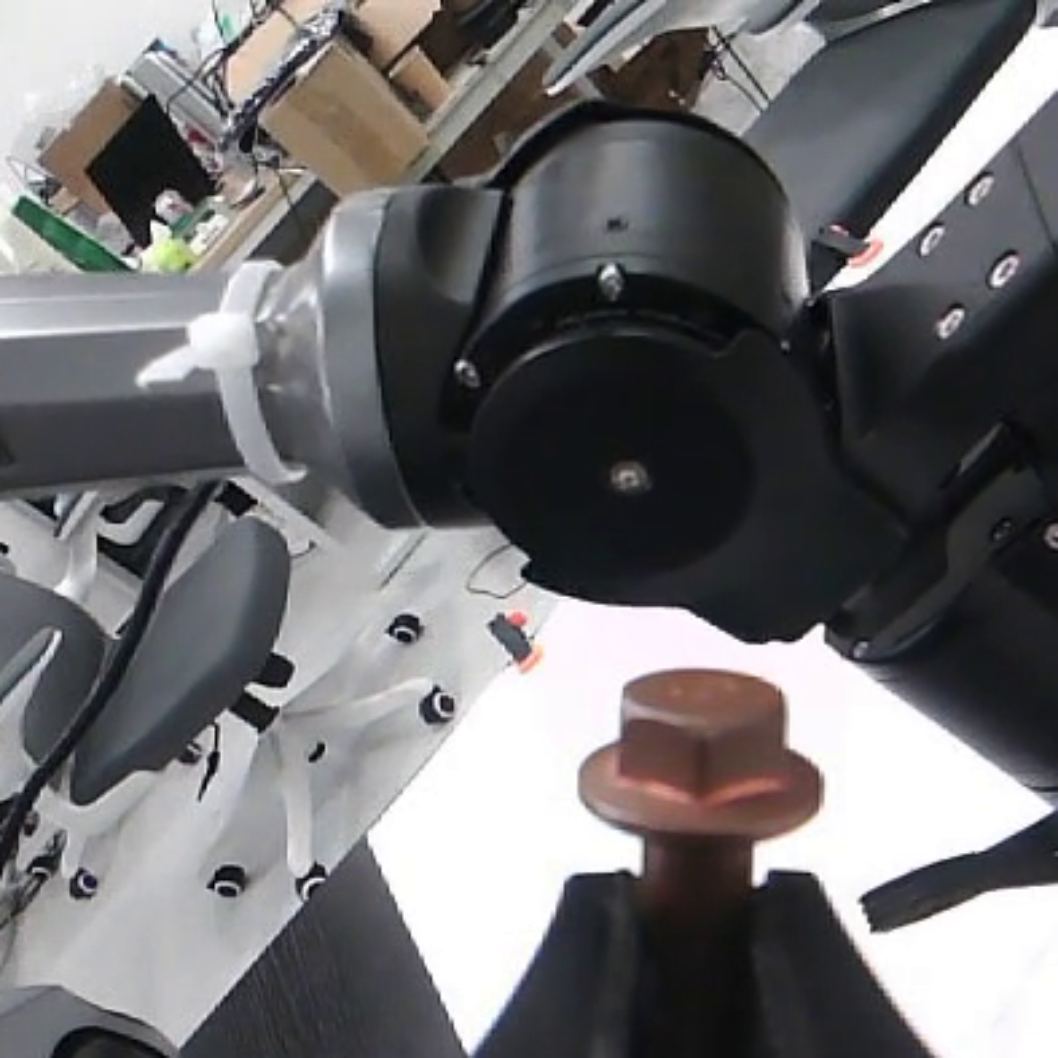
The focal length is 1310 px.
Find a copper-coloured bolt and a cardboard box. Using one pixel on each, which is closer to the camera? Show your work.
Copper-coloured bolt: pixel (702, 777), depth: about 10.0 cm
Cardboard box: pixel (342, 122), depth: about 188.7 cm
Comparison: 10.0 < 188.7
Closer to the camera: copper-coloured bolt
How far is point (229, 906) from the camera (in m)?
2.32
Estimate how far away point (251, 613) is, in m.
2.07
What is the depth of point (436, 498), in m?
0.21
